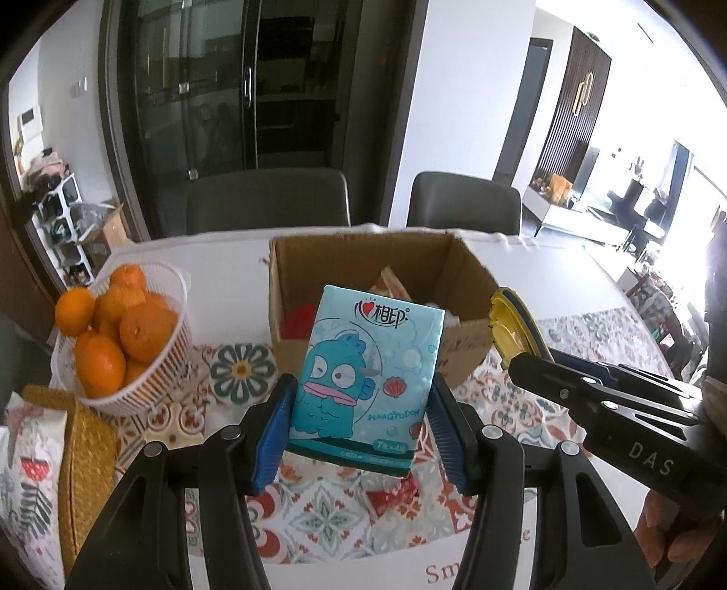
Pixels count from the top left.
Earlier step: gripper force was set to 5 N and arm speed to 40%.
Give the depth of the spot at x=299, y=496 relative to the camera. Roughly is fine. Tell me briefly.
Depth: 248mm.
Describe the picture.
A gripper holds a light-blue pack with a cartoon character on it above a patterned table, with a cardboard box, a basket of oranges and dark chairs nearby.
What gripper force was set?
5 N
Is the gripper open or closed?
Closed around a pack
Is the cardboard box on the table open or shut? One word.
Open
